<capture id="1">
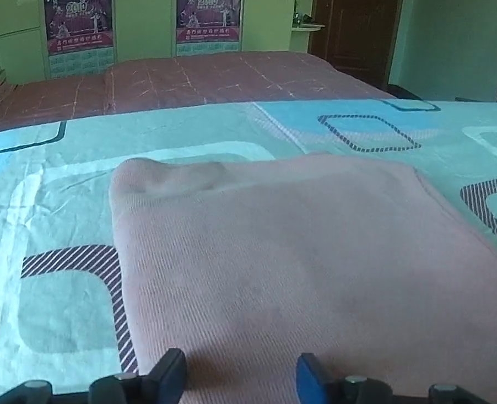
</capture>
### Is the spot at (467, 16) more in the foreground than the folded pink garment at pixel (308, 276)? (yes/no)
No

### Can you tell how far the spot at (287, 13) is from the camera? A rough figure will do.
8 feet.

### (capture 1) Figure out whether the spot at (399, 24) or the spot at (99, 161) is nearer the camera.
The spot at (99, 161) sits closer.

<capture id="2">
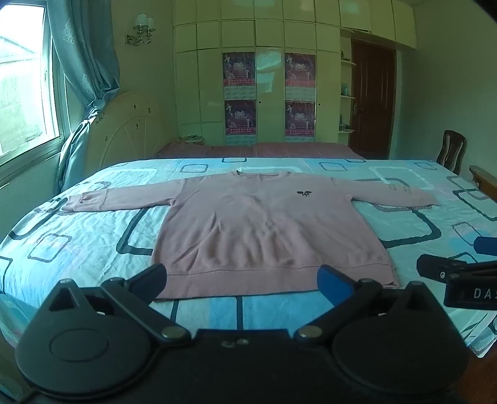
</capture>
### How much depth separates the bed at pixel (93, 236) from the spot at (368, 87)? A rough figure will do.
That's about 8 feet.

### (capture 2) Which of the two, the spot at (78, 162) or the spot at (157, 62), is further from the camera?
The spot at (157, 62).

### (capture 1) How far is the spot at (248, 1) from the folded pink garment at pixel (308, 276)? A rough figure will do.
It comes to 8 feet.

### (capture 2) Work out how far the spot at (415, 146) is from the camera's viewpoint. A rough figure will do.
Roughly 9 feet from the viewpoint.

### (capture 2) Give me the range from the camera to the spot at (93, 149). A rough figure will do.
That's 4 feet.

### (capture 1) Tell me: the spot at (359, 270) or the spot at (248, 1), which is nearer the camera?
The spot at (359, 270) is nearer the lens.

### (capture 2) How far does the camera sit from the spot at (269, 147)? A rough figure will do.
Somewhere near 7 feet.

